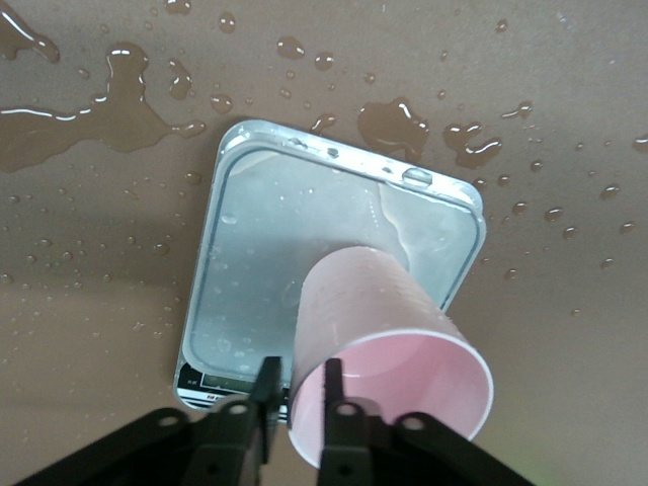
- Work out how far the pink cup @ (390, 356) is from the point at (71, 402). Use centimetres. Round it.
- 25 cm
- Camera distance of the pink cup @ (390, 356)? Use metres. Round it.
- 0.20 m
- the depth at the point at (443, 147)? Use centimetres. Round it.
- 22 cm
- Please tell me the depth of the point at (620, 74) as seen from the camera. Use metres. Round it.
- 0.21 m
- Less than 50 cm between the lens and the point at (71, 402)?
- Yep
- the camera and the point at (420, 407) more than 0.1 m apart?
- Yep
